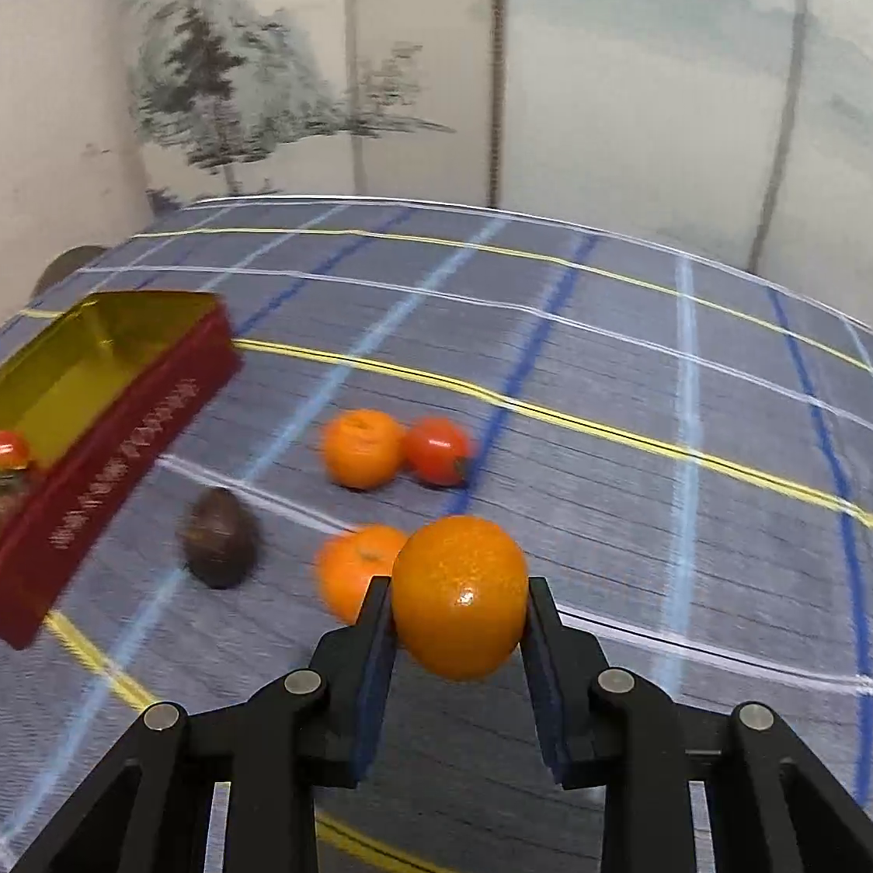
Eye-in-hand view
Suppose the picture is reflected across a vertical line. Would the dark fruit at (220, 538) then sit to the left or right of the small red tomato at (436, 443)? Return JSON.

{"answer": "right"}

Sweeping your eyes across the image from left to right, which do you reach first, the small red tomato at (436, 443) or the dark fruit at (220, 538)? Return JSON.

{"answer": "the dark fruit"}

